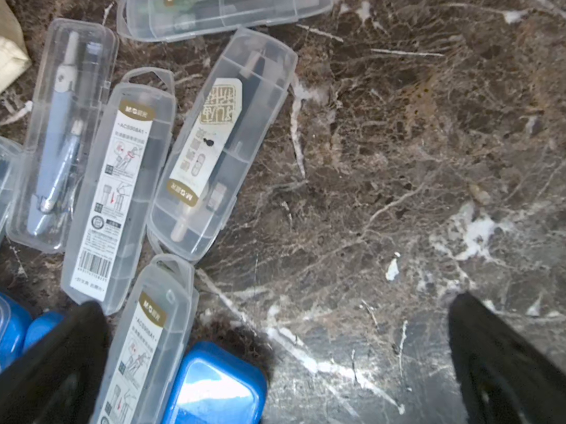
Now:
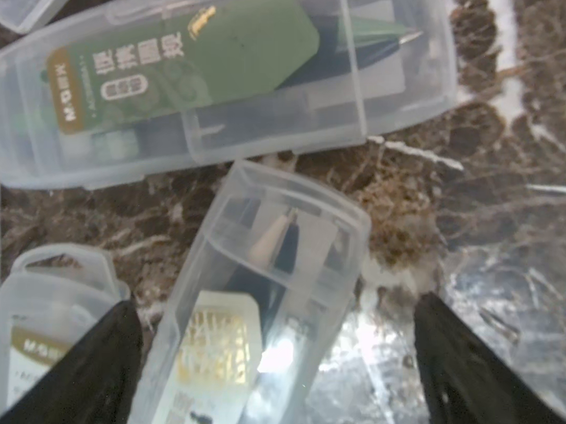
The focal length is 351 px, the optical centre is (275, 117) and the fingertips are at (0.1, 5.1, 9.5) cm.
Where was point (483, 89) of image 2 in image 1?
[353, 5]
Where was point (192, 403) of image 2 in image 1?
[205, 133]
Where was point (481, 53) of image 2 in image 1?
out of view
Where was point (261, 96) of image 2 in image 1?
out of view
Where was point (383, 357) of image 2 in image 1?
[301, 136]
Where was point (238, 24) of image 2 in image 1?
out of view
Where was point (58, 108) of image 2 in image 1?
out of view
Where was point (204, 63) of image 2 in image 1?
out of view
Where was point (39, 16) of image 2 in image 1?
out of view
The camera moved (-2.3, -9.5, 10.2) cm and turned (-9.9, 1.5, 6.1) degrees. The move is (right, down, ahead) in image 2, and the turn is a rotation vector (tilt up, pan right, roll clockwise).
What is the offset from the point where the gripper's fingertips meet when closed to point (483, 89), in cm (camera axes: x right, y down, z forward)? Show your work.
Same point in image 1: (353, 5)
Lens distortion: small, but non-square pixels can throw off triangulation
Estimated depth ≈ 9.4 cm
Right of the camera = (x - centre x) * depth / focal length = (483 - 275) * 9.4 / 351 = 5.6 cm
Down from the camera = (y - centre y) * depth / focal length = (89 - 117) * 9.4 / 351 = -0.7 cm
From the fingertips = (right, down, depth) - fingertips = (5.6, -0.7, 9.4) - (0.1, 5.1, 9.5) = (5.5, -5.8, -0.1) cm
Between the fingers? no
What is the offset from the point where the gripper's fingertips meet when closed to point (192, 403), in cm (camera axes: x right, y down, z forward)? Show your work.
Same point in image 1: (205, 133)
Lens distortion: small
Without the rotation = (205, 133) rotated by (9.9, -1.5, -6.1) degrees = (194, 80)
Disparity in y = 80 - 403 = -323 px
Pixels from centre = 80 - 117 = -37 px
Depth = (focal length * move down - pixels from centre * move ahead) / disparity = (351 * (-9.5) - (-37) * 10.2) / (-323) = (-3334.5 - (-377.4)) / (-323) = -2957.1 / (-323) = 9.2 cm
Right of the camera ≈ -2.2 cm
Down from the camera ≈ 7.1 cm
From the fingertips = (right, down, depth) - fingertips = (-2.2, 7.1, 9.2) - (0.1, 5.1, 9.5) = (-2.3, 2.0, -0.3) cm
Between the fingers? maybe
